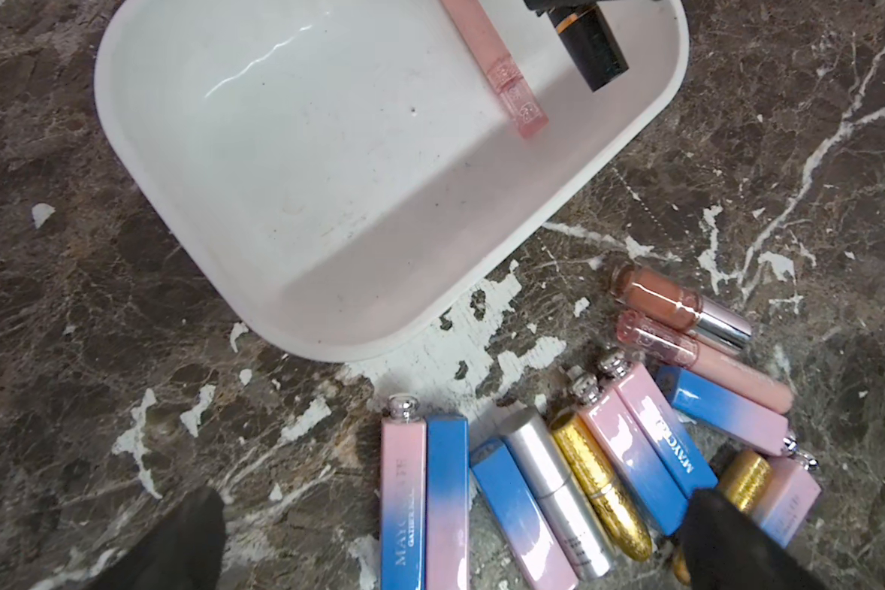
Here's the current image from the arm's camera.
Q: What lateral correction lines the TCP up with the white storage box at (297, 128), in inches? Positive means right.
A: -3.2
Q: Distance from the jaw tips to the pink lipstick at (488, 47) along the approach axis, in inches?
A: 8.8
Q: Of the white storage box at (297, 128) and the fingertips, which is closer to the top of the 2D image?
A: the white storage box at (297, 128)
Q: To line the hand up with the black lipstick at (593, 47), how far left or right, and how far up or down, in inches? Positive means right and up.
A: 2.4, 2.1
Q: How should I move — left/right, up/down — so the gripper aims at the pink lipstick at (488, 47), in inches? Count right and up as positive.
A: 0.7, 1.8
